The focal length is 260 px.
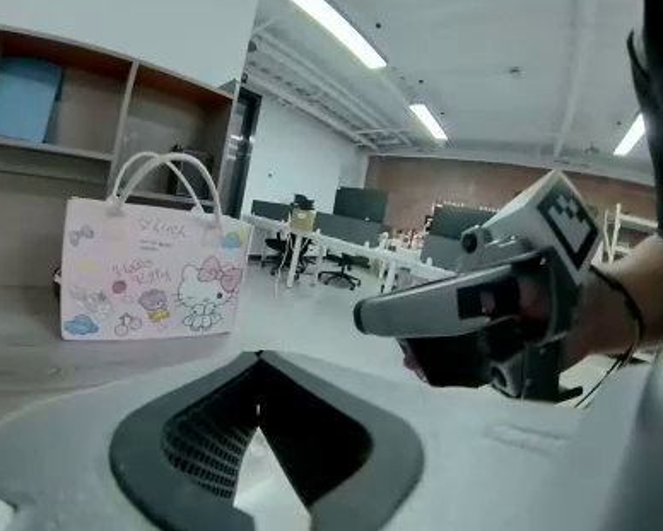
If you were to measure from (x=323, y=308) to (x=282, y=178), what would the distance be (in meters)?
2.328

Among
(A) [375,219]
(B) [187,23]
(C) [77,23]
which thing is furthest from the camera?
(A) [375,219]

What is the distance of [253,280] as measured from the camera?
3172 mm

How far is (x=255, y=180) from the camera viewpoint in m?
3.677

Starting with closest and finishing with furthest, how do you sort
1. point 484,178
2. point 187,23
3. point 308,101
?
point 187,23, point 308,101, point 484,178

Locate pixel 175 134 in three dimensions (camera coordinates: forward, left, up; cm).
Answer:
(51.4, 38.5, 33.2)

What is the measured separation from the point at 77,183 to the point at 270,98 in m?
3.907

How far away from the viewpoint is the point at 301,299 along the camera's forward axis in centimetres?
300.7

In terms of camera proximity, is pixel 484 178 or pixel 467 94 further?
pixel 484 178

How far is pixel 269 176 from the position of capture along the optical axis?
12.624 ft

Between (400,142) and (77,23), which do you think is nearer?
(77,23)

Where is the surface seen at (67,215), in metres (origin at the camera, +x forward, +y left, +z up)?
(0.256, 0.394, 0.062)

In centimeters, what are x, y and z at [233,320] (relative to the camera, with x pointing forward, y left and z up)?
(54.3, 21.1, -12.7)

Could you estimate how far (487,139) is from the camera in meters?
4.133

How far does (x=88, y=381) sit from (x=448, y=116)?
4.746m

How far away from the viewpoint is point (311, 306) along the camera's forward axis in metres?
2.894

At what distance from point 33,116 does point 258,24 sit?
8.546 ft

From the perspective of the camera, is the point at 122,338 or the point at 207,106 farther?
the point at 207,106

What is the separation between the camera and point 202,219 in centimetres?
43.4

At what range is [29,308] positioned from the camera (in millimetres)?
303

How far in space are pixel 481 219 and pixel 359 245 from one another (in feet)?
3.680

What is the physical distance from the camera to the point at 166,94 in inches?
18.13

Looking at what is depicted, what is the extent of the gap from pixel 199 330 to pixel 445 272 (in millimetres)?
2035
